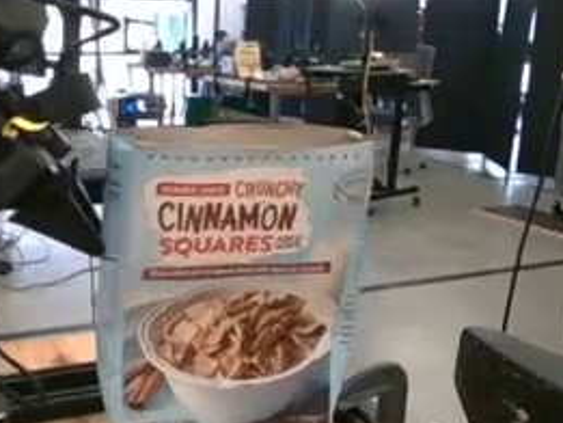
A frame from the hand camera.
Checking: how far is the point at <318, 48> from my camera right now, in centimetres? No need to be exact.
524

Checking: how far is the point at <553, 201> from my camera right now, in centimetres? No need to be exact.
478

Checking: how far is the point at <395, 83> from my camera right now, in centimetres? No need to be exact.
477

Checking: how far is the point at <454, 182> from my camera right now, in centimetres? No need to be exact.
558

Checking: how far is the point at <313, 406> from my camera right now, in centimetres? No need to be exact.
63

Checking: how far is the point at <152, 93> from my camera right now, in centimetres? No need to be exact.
506

